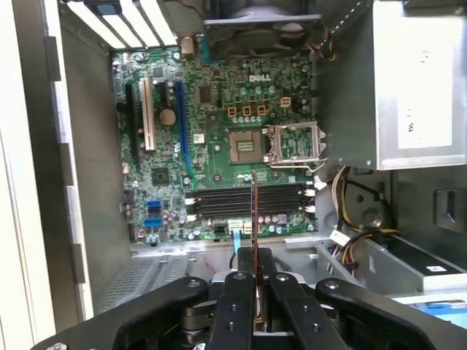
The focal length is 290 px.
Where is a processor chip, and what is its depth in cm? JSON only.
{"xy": [245, 145], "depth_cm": 36.5}
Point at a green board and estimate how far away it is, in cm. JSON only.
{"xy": [224, 149], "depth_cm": 36.6}
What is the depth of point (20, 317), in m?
0.397
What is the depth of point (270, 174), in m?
0.371
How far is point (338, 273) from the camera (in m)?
0.299
